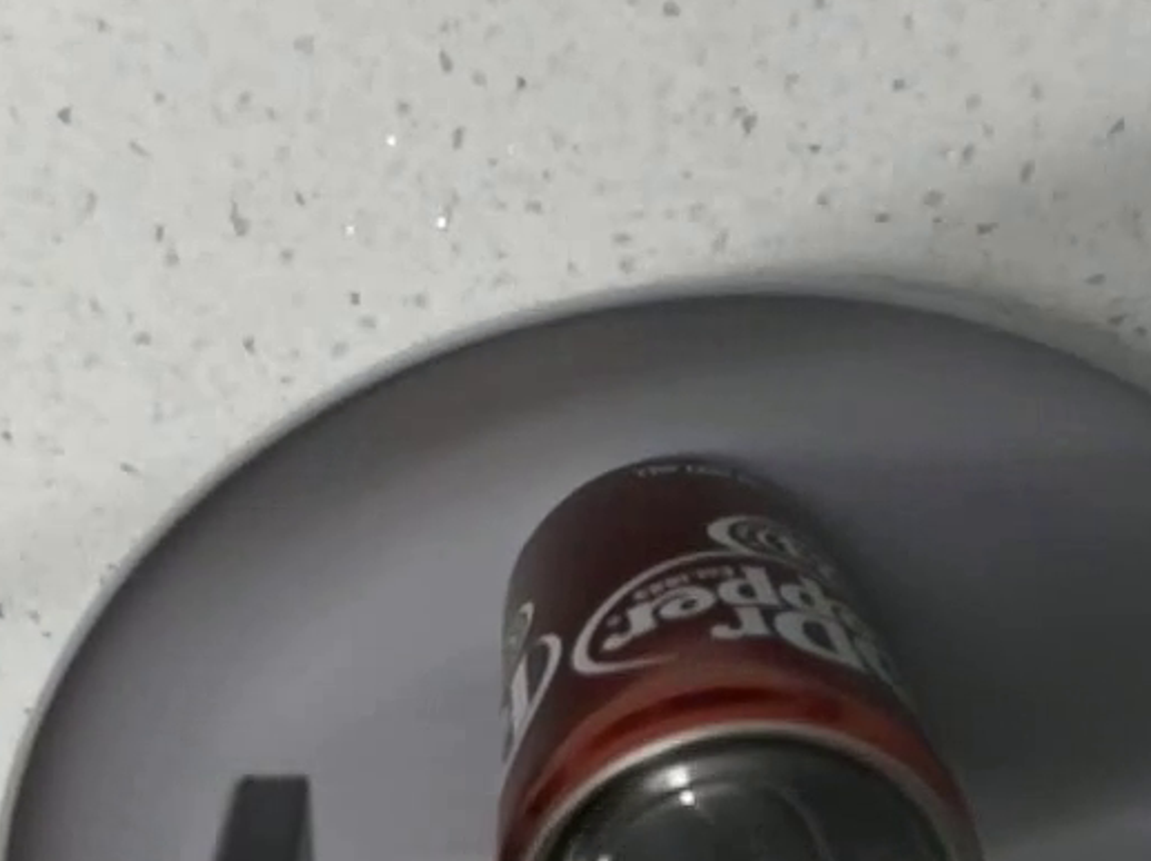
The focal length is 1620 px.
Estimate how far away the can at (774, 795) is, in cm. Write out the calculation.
Actual size ≈ 5.3 cm
Opposite edges: (502, 795), (965, 795)
Size in pixels = 965 - 502 = 463 px
Depth = focal length · actual size / size in pixels = 1620 · 5.3 / 463 = 18.5 cm
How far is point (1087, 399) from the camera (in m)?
0.255
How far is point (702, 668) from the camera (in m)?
0.188
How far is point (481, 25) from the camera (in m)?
0.246
